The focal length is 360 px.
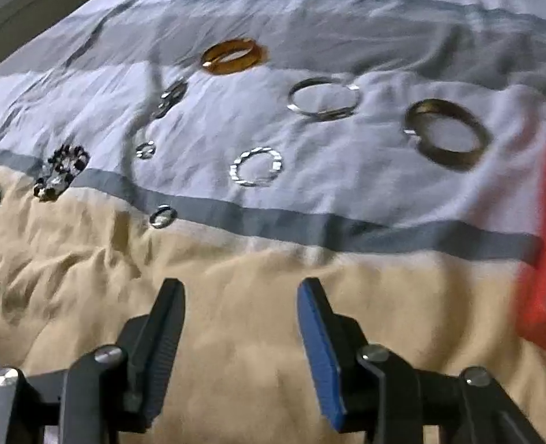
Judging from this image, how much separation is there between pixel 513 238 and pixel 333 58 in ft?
0.855

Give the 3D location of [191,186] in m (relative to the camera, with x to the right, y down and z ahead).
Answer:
(-0.063, -0.028, 0.271)

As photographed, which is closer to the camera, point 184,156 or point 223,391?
point 223,391

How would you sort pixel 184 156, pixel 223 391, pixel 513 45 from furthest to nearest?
pixel 513 45 → pixel 184 156 → pixel 223 391

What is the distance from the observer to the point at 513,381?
0.153 metres

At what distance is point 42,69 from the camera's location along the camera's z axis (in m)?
0.491

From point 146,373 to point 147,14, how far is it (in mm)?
658

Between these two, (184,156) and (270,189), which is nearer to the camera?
(270,189)

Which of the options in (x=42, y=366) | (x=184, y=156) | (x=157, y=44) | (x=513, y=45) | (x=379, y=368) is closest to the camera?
(x=379, y=368)

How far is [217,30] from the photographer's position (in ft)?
1.454

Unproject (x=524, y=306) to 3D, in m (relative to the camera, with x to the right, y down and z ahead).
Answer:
(0.149, 0.052, 0.166)

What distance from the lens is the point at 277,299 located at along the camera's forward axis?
7.92 inches

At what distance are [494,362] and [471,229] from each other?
0.086 meters

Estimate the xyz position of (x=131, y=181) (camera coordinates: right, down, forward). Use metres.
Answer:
(-0.121, -0.034, 0.285)

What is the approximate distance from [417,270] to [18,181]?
382 millimetres

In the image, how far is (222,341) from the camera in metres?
0.188

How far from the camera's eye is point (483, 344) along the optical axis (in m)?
0.164

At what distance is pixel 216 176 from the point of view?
0.272 metres

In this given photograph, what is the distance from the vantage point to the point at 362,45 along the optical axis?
35.9 centimetres

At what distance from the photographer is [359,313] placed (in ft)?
0.615

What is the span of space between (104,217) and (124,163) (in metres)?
0.064

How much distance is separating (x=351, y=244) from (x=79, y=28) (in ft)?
2.372

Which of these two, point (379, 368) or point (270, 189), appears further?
point (270, 189)
